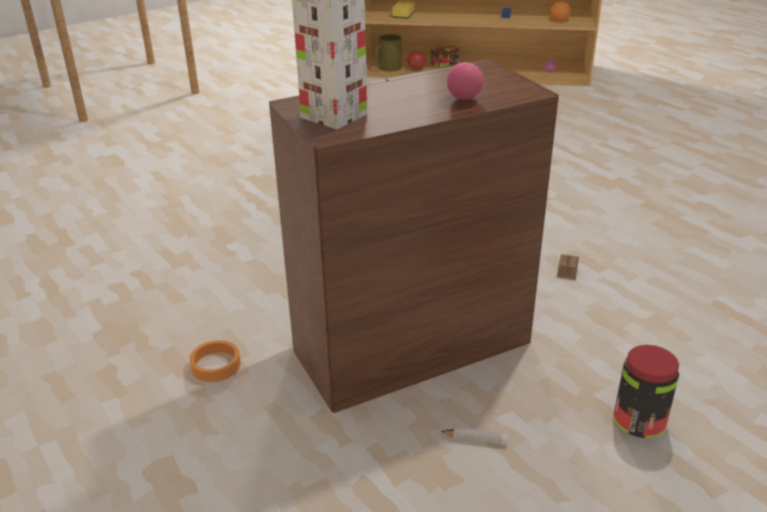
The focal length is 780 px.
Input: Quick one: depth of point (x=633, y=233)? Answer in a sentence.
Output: Measured from the camera, point (x=633, y=233) is 184 cm away.
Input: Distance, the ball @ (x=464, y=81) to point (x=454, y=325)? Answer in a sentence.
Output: The 3D distance between the ball @ (x=464, y=81) and point (x=454, y=325) comes to 43 cm.
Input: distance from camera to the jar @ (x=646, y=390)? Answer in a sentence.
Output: The distance between the lens and the jar @ (x=646, y=390) is 123 cm.
